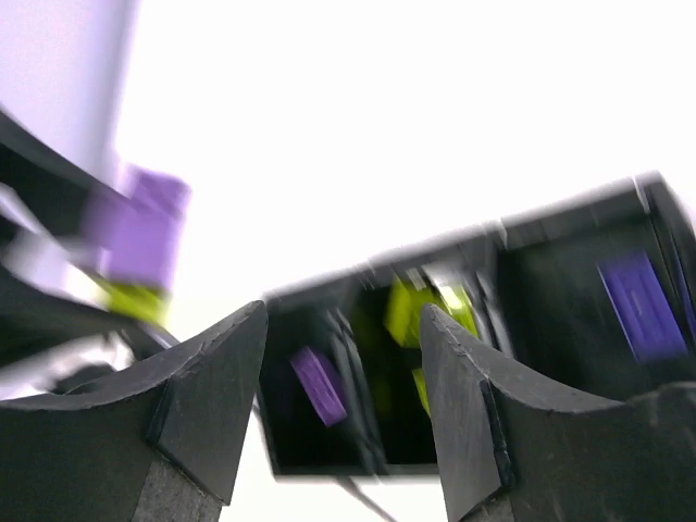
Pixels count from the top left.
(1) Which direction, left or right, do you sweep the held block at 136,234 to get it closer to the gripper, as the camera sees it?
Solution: Right
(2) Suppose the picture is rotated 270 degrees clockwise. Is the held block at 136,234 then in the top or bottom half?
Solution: Bottom
